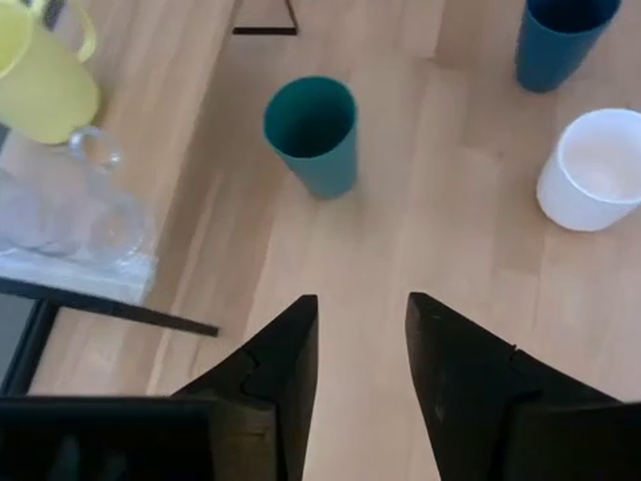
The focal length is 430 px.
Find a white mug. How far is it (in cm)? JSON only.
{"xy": [609, 169], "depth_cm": 41.1}
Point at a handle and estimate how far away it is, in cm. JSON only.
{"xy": [87, 24], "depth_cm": 41.5}
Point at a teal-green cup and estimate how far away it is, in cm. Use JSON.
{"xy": [309, 118], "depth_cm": 43.6}
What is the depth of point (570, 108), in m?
0.462
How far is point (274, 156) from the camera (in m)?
0.516
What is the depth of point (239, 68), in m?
0.566
